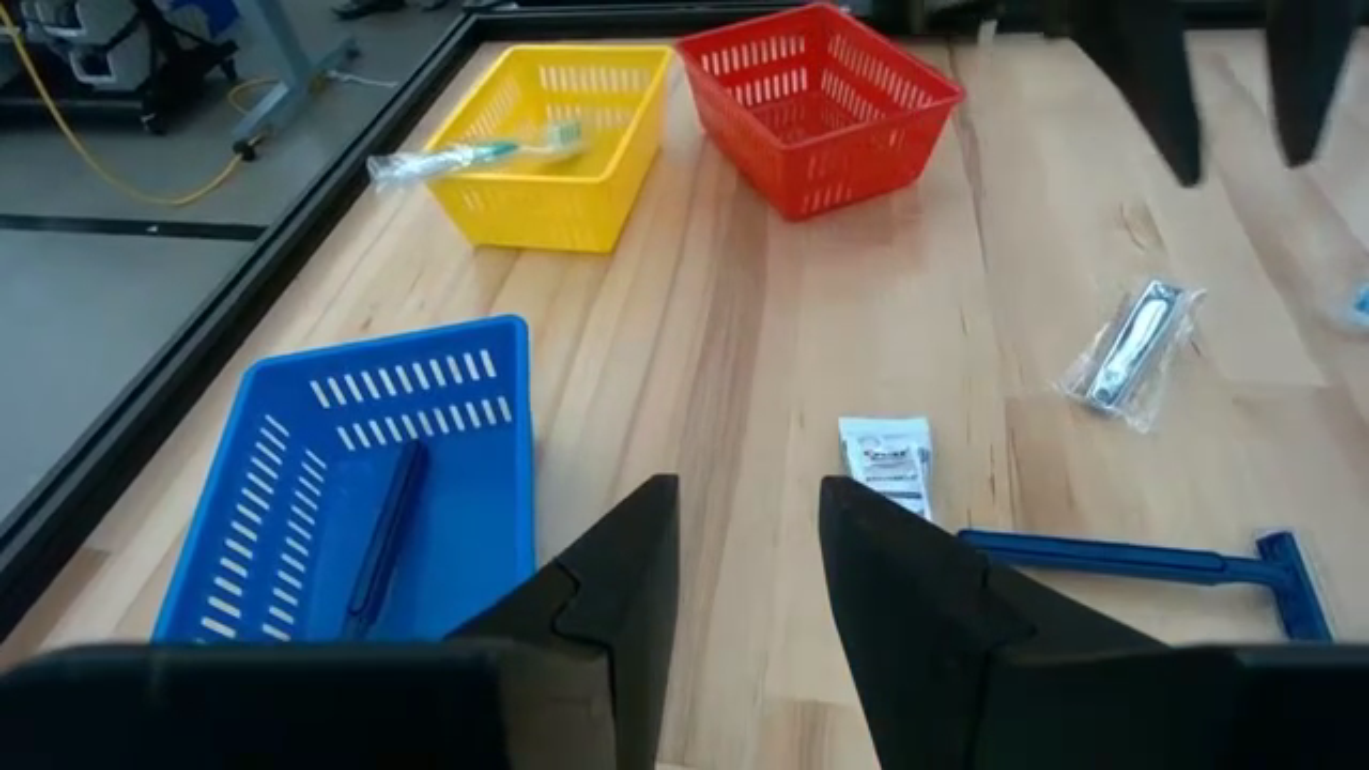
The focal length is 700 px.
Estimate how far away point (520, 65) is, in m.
0.450
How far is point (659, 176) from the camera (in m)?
0.437
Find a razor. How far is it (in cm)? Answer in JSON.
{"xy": [1134, 561], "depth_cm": 23.8}
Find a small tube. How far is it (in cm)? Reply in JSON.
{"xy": [882, 458], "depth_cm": 27.4}
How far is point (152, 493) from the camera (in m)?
0.305
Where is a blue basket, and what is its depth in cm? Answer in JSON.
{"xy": [354, 493], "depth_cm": 29.2}
